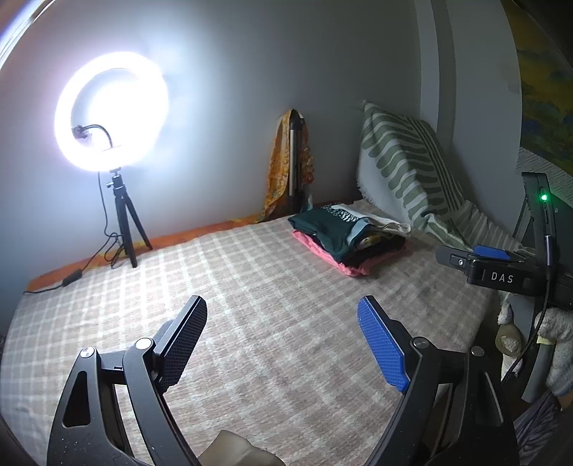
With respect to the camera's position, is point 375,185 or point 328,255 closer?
point 328,255

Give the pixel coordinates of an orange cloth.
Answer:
(278,172)

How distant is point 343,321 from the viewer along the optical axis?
1.025ft

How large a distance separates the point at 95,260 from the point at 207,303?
370 mm

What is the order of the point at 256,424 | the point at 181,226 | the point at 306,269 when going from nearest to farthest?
the point at 256,424 → the point at 306,269 → the point at 181,226

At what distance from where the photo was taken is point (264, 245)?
19.59 inches

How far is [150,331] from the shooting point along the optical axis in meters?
0.269

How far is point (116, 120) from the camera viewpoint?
306 millimetres

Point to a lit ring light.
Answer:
[111, 111]

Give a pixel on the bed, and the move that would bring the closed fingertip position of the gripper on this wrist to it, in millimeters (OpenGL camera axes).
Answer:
(250,305), offset (-50, -74, -208)

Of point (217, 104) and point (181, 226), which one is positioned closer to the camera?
point (217, 104)

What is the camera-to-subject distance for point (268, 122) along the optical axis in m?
0.548

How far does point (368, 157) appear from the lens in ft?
2.304

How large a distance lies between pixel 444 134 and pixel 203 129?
4.029 feet

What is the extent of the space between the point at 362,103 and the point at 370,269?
2.044 ft

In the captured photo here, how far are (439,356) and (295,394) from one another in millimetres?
211

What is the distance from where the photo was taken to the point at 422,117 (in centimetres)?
86.7

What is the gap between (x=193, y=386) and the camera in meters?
0.204

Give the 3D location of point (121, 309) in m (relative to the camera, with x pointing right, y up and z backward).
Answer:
(-0.284, -0.128, -0.300)

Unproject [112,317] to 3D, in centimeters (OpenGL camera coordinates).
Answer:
(-29.5, -14.0, -28.0)
